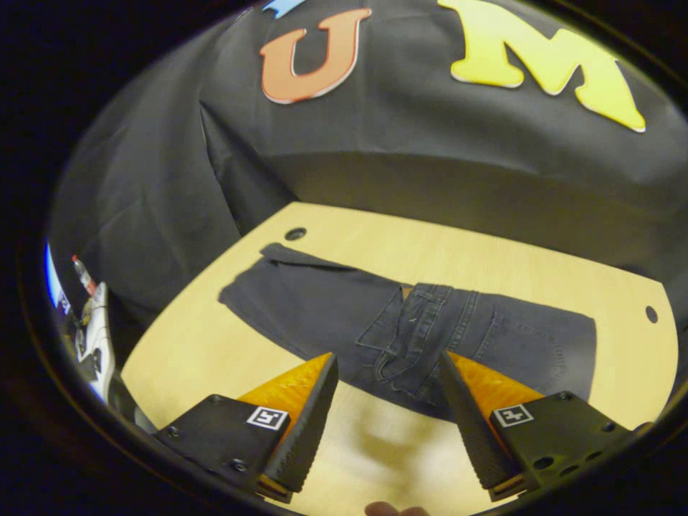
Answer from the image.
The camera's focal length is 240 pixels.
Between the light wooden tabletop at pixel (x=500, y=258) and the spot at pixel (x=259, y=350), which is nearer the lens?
spot at pixel (x=259, y=350)
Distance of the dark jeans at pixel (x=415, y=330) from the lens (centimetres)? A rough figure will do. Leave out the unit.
26
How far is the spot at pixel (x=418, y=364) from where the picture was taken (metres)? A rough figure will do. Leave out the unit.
0.22
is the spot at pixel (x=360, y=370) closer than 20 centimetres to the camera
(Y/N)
N
